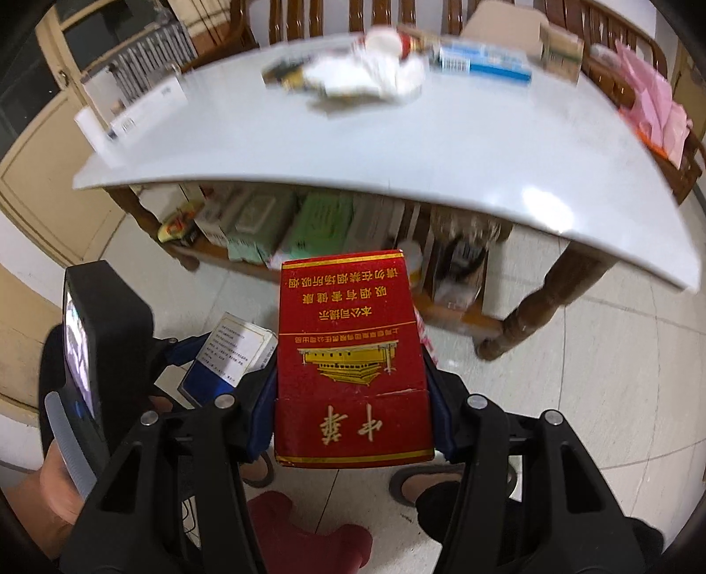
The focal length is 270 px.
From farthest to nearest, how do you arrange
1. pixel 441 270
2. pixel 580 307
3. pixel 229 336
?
pixel 580 307 → pixel 441 270 → pixel 229 336

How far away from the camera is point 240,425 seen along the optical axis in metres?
0.066

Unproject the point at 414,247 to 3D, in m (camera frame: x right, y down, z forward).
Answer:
(0.097, -0.059, 0.419)

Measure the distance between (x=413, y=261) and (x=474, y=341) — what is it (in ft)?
0.994

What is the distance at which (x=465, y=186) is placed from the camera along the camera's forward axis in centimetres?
13.8

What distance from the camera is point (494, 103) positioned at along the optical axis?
0.178 meters

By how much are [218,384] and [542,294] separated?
37.7 centimetres

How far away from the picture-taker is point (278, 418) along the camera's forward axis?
85mm

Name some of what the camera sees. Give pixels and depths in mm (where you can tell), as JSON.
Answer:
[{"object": "medicine box", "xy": [230, 353], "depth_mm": 185}, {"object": "wooden bench", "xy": [381, 13]}, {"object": "red cigarette box", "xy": [350, 358], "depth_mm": 96}, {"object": "white table", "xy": [441, 146], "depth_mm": 154}]

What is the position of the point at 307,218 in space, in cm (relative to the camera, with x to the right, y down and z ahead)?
(-8.7, -12.6, 51.1)

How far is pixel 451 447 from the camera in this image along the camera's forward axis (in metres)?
0.062

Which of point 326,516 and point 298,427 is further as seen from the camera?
point 326,516

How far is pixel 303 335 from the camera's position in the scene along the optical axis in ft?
0.332

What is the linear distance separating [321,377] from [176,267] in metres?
0.967

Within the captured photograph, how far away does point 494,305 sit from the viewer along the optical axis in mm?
612

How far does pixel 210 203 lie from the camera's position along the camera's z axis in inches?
21.01

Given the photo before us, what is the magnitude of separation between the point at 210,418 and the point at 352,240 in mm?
420

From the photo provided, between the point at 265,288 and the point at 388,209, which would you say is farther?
the point at 265,288
